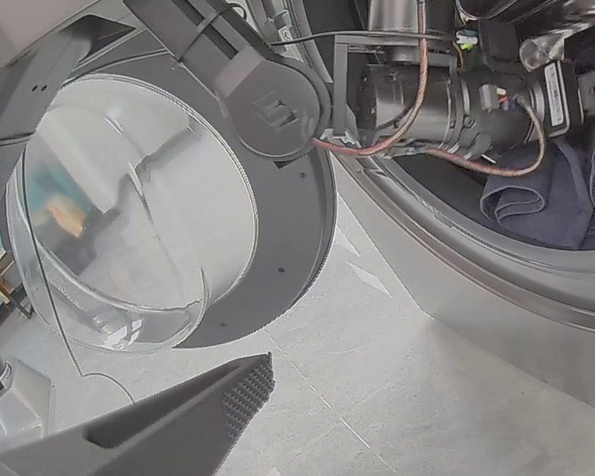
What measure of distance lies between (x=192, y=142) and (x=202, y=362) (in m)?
0.793

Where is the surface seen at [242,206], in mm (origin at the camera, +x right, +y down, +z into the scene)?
(-59, -32, 408)

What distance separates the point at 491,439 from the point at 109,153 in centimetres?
58.1

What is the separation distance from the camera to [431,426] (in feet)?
1.719

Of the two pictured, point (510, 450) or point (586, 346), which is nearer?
point (586, 346)

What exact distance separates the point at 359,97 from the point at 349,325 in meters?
0.640

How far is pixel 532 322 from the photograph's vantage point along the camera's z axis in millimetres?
328

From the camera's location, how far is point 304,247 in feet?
1.422

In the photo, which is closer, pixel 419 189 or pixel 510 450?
pixel 419 189

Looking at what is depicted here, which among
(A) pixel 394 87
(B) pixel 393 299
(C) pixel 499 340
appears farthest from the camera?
(B) pixel 393 299

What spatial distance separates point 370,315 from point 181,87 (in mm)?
581

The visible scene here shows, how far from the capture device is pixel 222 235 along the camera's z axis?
1.405 feet

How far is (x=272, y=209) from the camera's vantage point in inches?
16.03

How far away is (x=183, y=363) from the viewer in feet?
3.571

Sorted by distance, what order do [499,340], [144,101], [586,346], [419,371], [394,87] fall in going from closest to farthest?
[394,87] < [586,346] < [144,101] < [499,340] < [419,371]

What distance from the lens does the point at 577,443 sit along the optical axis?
36.3 centimetres

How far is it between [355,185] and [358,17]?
19.8 centimetres

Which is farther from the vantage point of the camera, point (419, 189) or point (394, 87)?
point (419, 189)

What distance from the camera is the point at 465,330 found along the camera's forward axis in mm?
557

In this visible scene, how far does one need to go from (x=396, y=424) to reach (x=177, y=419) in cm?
58.1

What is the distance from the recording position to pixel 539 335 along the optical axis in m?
0.337

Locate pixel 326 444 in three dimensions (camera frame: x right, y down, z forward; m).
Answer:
(0.030, 0.352, 0.620)

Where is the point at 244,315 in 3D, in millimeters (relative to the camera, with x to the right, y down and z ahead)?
(-71, 100, 508)
